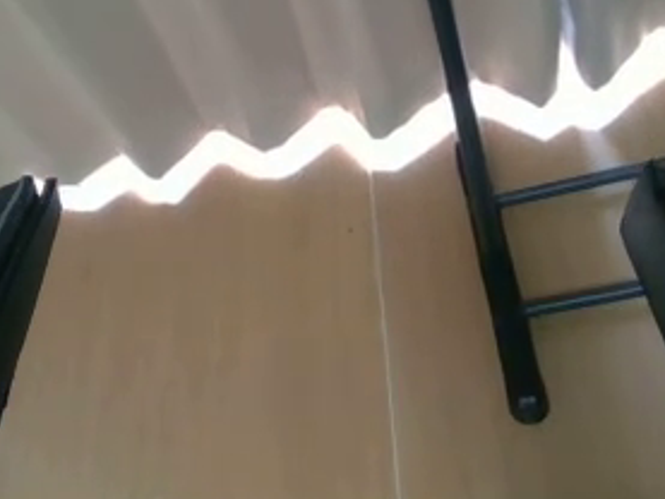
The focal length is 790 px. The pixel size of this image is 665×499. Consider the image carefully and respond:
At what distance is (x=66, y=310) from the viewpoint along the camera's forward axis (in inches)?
45.32

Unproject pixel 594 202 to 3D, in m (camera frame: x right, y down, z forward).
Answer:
(0.320, -0.059, 0.999)

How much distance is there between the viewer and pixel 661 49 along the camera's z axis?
3.481ft

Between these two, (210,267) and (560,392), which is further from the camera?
(210,267)

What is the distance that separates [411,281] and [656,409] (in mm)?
318

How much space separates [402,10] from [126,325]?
0.568 m

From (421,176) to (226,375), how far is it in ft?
1.240

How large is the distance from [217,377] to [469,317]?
0.328 meters

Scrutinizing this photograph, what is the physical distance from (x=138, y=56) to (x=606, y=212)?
25.25 inches

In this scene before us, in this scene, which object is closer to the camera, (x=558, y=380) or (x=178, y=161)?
(x=558, y=380)

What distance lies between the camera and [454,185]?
3.518 ft

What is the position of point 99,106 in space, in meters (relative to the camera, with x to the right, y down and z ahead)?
(-0.330, -0.202, 1.087)

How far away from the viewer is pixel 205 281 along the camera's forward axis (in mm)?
1107

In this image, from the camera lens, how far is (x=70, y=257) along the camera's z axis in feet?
3.948

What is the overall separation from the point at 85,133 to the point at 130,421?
42.6cm

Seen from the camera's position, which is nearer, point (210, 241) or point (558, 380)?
point (558, 380)

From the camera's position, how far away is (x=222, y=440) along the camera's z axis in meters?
0.966

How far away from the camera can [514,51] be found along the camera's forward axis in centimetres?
104.1

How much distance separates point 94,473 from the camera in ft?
3.255

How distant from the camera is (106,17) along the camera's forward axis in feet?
3.272

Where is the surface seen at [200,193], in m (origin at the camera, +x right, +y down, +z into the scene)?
(-0.206, -0.087, 1.198)
